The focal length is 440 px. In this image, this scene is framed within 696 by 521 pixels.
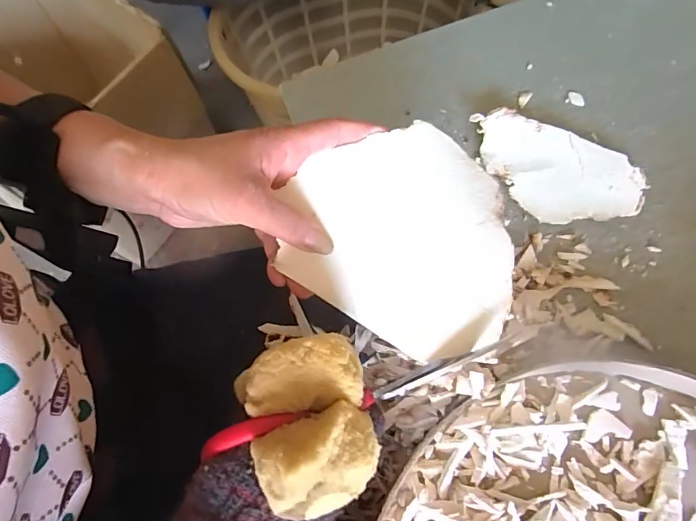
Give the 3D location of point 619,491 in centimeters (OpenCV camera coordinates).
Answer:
(17.5, 14.9, 28.1)

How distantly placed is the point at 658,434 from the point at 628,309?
0.090 m

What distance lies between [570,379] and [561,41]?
0.338 m

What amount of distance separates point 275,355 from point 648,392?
263mm

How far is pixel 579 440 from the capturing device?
295 millimetres

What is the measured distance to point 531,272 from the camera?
1.127 feet

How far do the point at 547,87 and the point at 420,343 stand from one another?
1.024 ft

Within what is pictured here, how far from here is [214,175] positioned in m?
0.236

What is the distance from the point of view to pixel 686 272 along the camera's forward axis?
0.344m

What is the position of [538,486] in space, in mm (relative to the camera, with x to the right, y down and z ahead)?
(126, 150, 288)

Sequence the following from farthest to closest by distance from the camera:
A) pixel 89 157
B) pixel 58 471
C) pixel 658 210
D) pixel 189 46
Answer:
pixel 189 46 > pixel 658 210 > pixel 89 157 > pixel 58 471

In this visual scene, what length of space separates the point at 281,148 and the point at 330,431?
15.8 centimetres

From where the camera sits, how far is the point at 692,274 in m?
0.343

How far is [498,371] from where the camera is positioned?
0.292 metres

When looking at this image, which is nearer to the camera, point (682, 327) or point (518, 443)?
point (518, 443)

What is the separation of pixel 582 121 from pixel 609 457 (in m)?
0.288

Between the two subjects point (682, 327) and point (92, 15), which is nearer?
point (682, 327)

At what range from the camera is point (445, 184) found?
0.291 m

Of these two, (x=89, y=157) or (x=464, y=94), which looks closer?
(x=89, y=157)

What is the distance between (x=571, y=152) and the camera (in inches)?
15.15

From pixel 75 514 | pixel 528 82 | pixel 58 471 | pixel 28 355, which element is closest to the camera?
pixel 28 355

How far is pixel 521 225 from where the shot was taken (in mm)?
376

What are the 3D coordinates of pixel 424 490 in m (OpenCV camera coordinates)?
(0.049, 0.147, 0.279)
